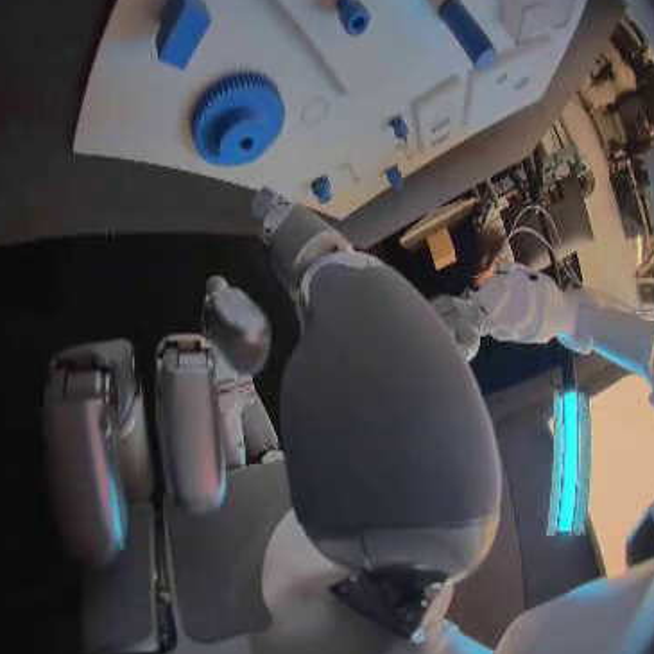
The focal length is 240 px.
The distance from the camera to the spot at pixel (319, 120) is 17.0 cm.
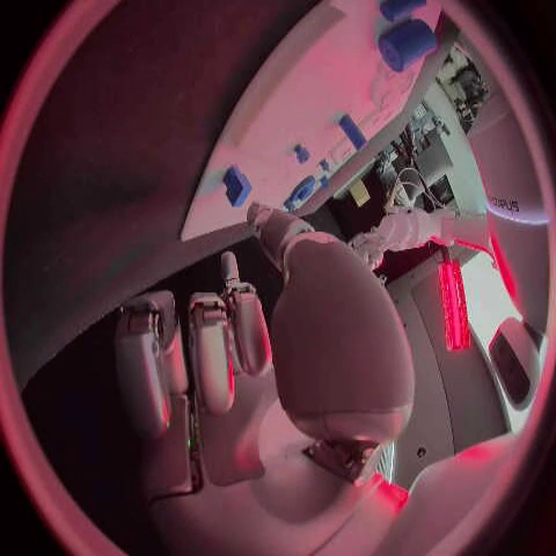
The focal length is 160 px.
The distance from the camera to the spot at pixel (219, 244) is 28.4 cm.
